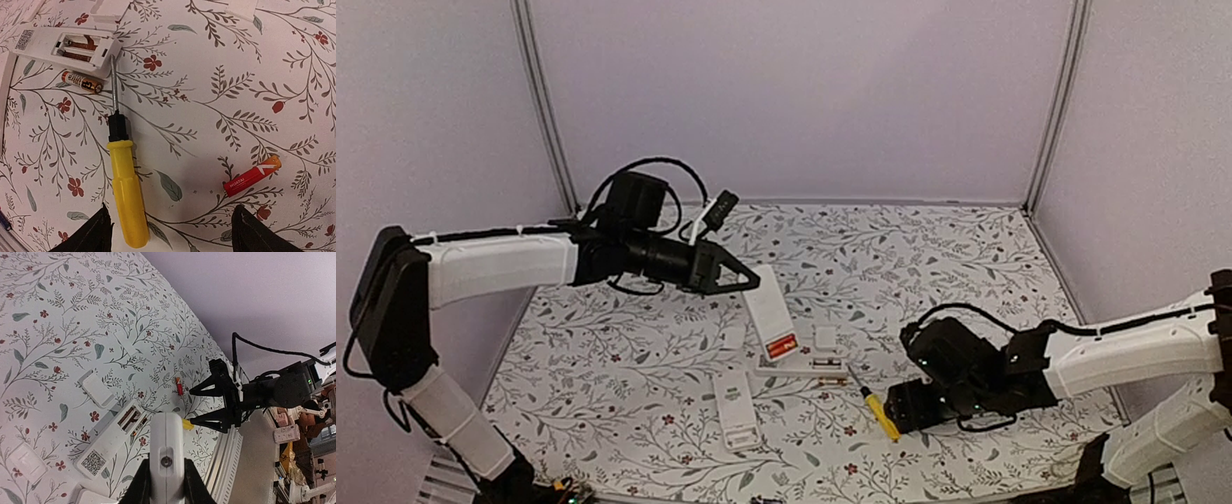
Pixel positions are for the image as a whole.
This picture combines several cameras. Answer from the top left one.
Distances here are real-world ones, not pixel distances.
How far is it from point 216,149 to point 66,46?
156 millimetres

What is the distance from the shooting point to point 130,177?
4.50 inches

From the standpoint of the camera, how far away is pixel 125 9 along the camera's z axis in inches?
5.61

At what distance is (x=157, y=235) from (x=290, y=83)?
15.7cm

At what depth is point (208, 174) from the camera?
0.119 m

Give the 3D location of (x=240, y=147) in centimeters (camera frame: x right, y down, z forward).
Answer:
(5.0, 1.6, 11.8)

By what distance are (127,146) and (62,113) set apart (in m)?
0.078

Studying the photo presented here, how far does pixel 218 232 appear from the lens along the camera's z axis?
113 mm

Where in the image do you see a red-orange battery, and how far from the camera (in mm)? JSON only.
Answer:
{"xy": [252, 176], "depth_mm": 106}

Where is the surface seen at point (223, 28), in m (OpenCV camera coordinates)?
(0.045, -0.079, 0.128)

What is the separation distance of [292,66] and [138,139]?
13.5cm

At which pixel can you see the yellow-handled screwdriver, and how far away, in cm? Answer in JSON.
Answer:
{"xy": [125, 197], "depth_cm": 11.1}

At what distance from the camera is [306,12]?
11.6 centimetres

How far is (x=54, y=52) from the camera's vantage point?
5.17 inches

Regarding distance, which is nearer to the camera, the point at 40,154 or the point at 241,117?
the point at 241,117

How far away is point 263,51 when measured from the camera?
121mm

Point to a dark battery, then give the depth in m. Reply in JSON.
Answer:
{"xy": [82, 82], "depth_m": 0.132}

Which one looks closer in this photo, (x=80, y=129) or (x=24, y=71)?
(x=80, y=129)

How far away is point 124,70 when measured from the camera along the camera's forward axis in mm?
137

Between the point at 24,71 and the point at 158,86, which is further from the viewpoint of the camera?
the point at 24,71
